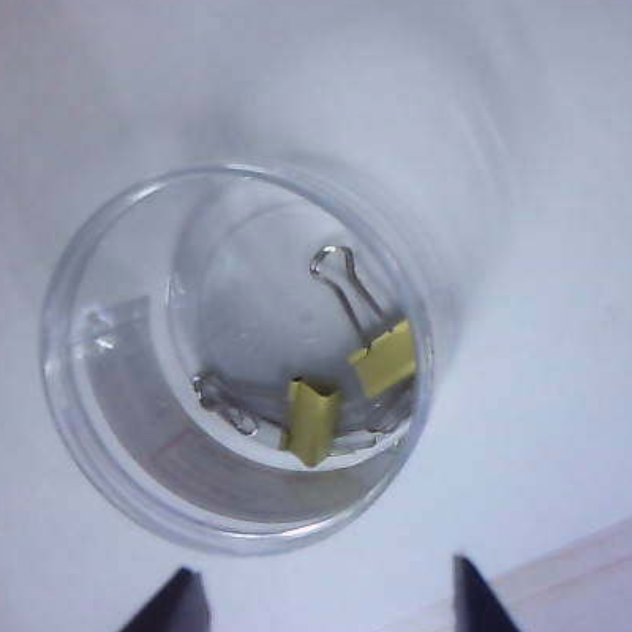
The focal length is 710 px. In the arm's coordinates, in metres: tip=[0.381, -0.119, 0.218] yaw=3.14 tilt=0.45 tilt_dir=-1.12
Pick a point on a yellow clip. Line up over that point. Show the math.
Yellow clip: pixel (308, 438)
Going straight down, the gripper lands at: (459, 375)
Error right in the picture ≈ -0.047 m
Error up in the picture ≈ -0.022 m
Picture right, in the arm's axes = (cos(yaw), sin(yaw)) = (cos(3.14), sin(3.14)) = (-1.000, 0.002)
Picture up, in the arm's axes = (-sin(yaw), cos(yaw)) = (-0.002, -1.000)
Move = error right · picture right + error up · picture up = -0.047 · (-1.000, 0.002) + (-0.022) · (-0.002, -1.000) = (0.047, 0.022) m
Target = tip + move = (0.381, -0.119) + (0.047, 0.022) = (0.428, -0.097) m
Distance to move = √(0.047² + 0.022²) = 0.052 m
Lined up to begin with (within 0.02 m)? 0.052 ≥ 0.02, so no
